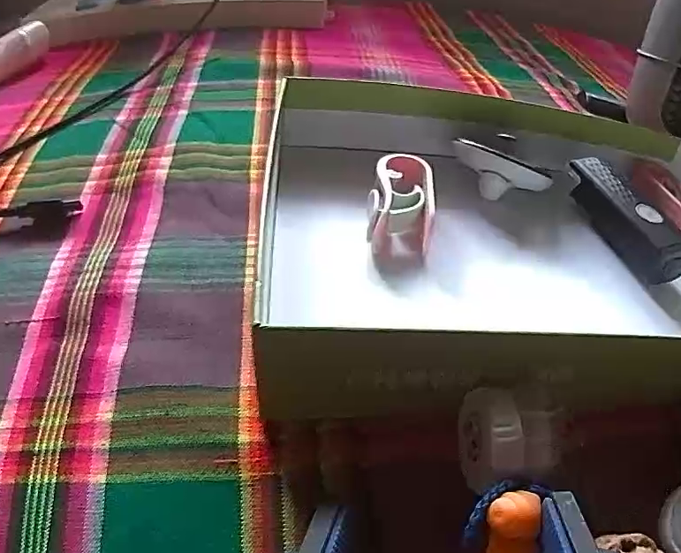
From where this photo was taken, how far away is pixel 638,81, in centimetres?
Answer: 29.4 cm.
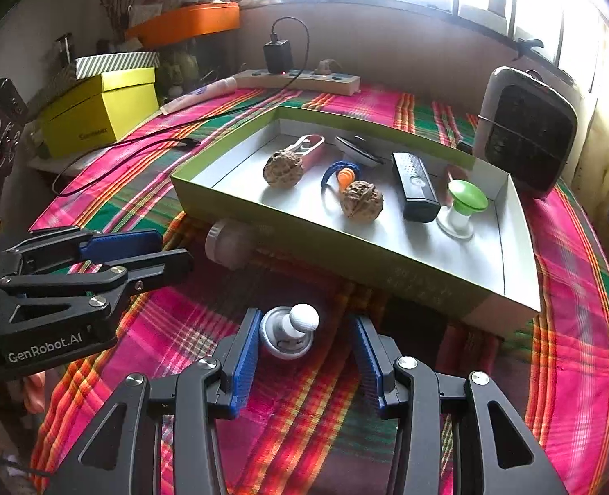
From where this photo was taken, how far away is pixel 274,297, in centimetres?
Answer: 13.5 cm.
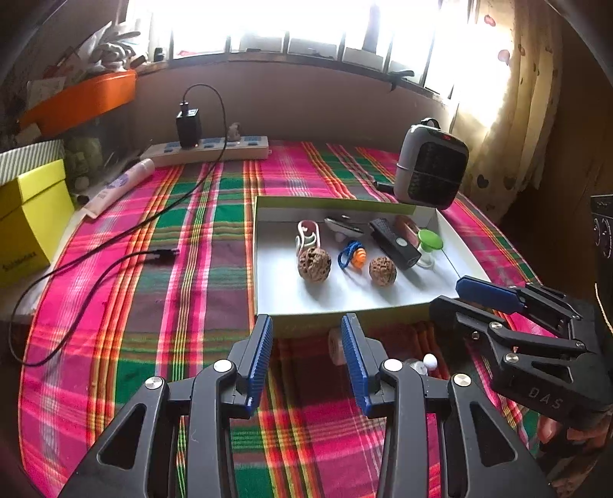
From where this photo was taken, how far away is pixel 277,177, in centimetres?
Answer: 35.4 cm.
